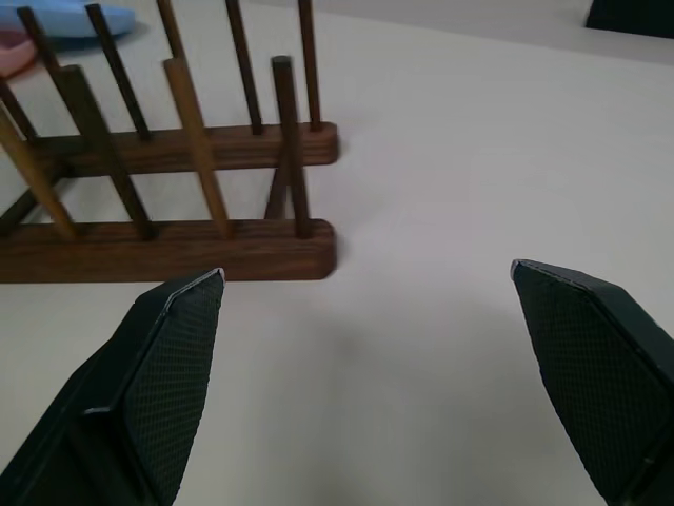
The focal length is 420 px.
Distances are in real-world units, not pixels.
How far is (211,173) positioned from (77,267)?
89mm

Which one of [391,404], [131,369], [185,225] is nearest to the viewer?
[131,369]

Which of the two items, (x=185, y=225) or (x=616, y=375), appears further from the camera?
(x=185, y=225)

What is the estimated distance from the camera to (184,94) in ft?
0.499

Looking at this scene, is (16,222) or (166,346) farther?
(16,222)

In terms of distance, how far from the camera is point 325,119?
31.4 centimetres

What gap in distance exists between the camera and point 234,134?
27.8cm

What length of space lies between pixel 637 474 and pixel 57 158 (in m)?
0.319

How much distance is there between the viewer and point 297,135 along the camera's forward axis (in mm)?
162

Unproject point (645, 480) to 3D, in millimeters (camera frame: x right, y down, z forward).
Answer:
(46, 34, 61)

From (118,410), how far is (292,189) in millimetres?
130

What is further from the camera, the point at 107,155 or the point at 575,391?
the point at 107,155

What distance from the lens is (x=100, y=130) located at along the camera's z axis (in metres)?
0.161

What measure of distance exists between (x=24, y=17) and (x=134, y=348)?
0.849 feet

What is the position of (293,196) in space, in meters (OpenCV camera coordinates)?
(-0.017, -0.024, 0.179)

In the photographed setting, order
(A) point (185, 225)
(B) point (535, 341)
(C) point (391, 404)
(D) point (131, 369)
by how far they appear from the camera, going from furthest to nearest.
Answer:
(A) point (185, 225)
(C) point (391, 404)
(B) point (535, 341)
(D) point (131, 369)

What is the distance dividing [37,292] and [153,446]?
18.7cm

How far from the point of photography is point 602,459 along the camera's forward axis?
0.228ft

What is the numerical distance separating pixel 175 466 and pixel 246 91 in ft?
0.753

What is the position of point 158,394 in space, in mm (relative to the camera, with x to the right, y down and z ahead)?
(-28, 23, 66)

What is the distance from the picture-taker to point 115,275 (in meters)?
0.203

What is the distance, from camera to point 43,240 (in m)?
0.201

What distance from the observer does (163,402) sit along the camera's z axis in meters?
0.068
